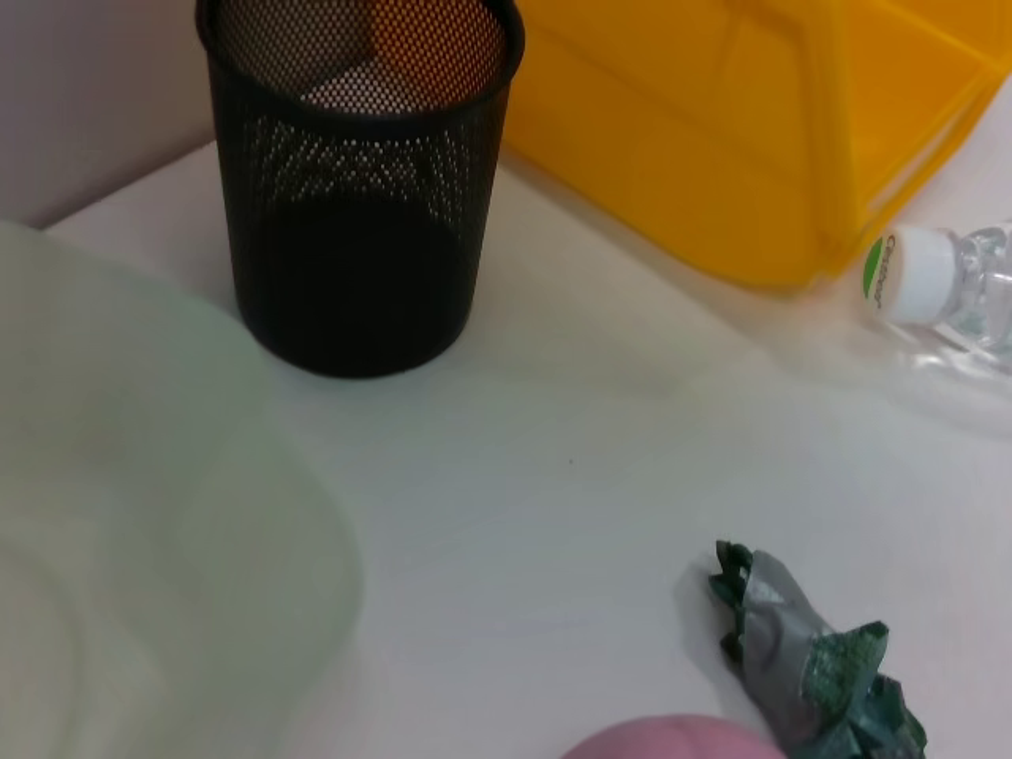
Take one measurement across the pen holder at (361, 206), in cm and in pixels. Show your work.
True size ≈ 7.5 cm
Edge pixels: (223, 188), (490, 188)
Size in the image = 490 - 223 = 267 px
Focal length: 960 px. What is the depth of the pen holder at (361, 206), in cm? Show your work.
Distance = focal length × true size / size in the image = 960 × 7.5 / 267 = 27.0 cm
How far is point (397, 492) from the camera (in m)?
0.288
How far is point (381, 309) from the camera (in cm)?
28.9
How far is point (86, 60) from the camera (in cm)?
31.0
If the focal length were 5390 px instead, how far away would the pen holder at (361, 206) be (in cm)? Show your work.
Distance = focal length × true size / size in the image = 5390 × 7.5 / 267 = 151.4 cm
